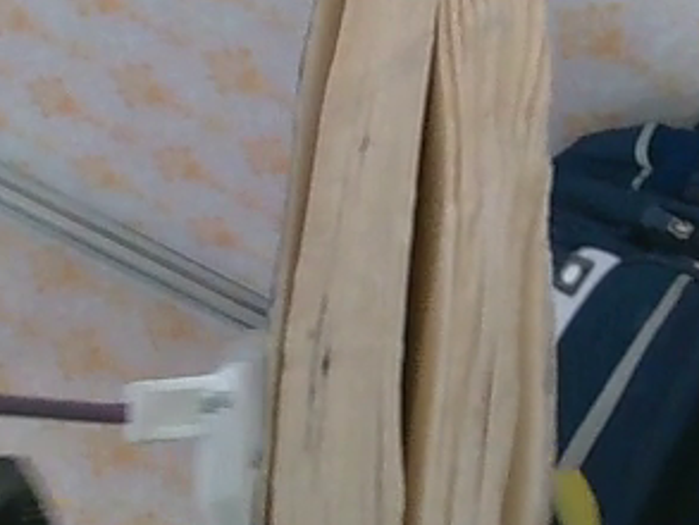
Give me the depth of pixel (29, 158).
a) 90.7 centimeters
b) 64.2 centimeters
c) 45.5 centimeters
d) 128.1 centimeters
a) 90.7 centimeters
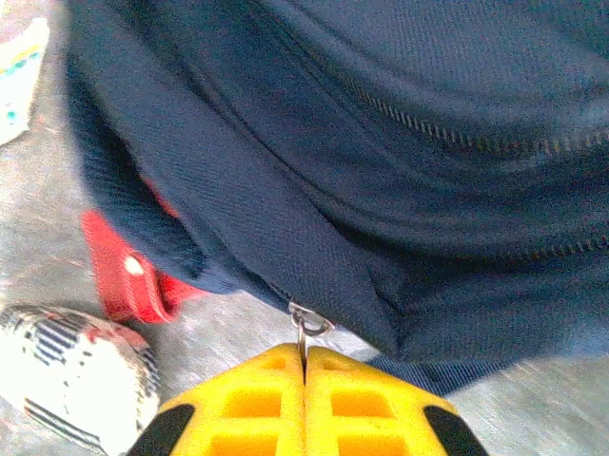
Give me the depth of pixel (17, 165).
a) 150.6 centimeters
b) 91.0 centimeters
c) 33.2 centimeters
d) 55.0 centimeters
c) 33.2 centimeters
